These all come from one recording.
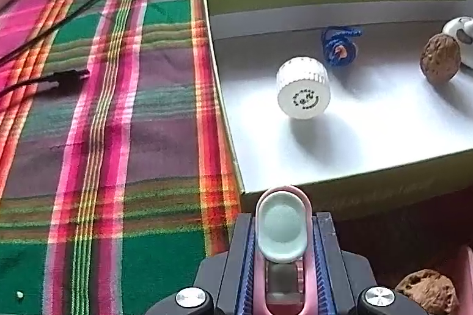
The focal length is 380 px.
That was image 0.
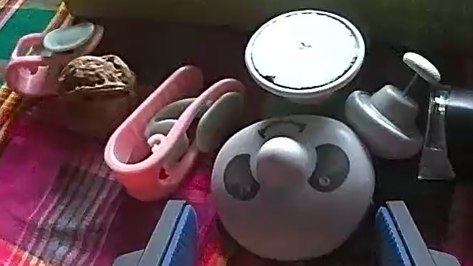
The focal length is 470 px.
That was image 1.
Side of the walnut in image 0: right.
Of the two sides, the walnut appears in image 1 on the left.
